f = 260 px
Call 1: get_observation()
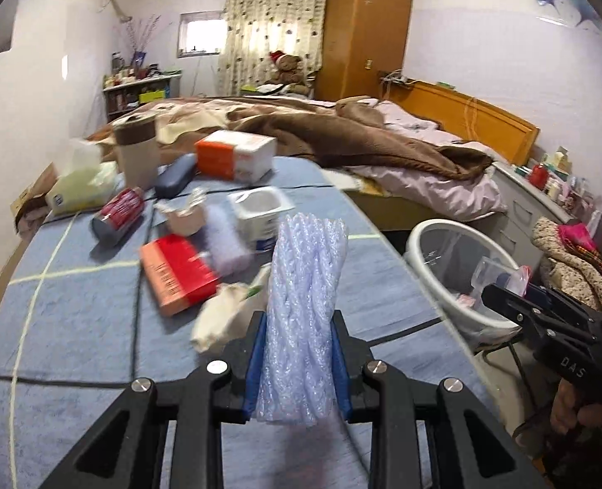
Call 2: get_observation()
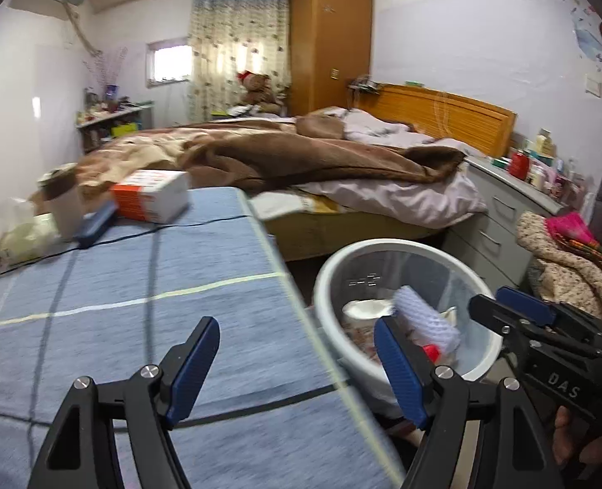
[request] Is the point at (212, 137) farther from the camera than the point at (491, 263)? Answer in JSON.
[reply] {"answer": true}
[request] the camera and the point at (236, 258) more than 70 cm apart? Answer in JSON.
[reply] {"answer": false}
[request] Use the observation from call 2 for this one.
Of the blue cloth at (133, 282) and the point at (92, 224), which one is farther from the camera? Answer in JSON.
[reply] {"answer": "point at (92, 224)"}
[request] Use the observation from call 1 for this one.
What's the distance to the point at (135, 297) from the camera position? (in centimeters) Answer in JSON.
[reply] {"answer_cm": 22.7}
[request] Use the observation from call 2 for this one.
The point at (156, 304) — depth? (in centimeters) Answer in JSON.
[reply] {"answer_cm": 25.1}
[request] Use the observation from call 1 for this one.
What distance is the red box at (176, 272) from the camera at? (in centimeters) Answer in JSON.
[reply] {"answer_cm": 23.4}
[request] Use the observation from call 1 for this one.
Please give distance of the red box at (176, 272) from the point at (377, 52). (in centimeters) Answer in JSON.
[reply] {"answer_cm": 233.0}
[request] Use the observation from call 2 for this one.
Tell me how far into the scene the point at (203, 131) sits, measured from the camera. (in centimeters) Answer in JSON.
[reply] {"answer_cm": 131.3}
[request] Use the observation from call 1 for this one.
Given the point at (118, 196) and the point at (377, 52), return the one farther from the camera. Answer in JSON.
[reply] {"answer": "point at (377, 52)"}
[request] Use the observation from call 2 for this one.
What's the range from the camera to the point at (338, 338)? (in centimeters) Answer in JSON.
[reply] {"answer_cm": 22.6}
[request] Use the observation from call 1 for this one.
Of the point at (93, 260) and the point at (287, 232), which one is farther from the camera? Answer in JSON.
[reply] {"answer": "point at (93, 260)"}
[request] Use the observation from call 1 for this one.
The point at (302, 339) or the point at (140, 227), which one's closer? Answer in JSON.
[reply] {"answer": "point at (302, 339)"}
